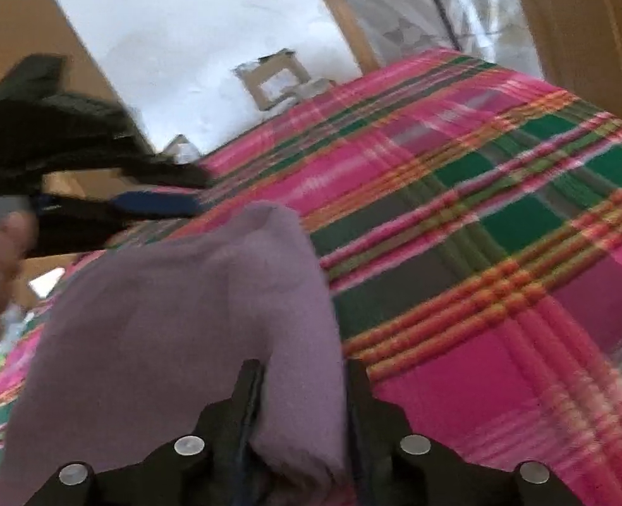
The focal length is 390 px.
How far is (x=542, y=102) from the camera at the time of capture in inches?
10.49

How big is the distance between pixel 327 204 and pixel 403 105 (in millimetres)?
184

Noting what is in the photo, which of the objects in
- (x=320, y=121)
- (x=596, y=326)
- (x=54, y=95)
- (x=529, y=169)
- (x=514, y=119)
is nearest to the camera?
(x=596, y=326)

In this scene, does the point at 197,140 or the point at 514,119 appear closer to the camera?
the point at 514,119

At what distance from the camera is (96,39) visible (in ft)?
4.335

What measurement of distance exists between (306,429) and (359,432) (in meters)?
0.015

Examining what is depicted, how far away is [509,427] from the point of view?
0.362 feet

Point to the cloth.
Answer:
(182, 328)

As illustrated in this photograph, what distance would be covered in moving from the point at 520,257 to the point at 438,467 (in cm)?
13.0

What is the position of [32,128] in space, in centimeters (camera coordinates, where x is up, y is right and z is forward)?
(6.5, -14.1, 15.5)

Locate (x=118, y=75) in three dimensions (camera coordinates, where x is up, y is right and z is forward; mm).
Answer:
(782, -833, 1426)

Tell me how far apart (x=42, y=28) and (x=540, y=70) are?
223.9cm

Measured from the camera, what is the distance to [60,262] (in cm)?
128.3

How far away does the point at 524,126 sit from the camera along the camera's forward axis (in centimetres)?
25.2

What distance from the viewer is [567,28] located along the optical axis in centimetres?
98.2

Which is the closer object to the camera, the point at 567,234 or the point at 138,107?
the point at 567,234

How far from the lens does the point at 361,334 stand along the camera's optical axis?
0.592 feet

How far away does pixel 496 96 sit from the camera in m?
0.313

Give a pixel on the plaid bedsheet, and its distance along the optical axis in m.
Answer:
[562, 309], 0.133 m
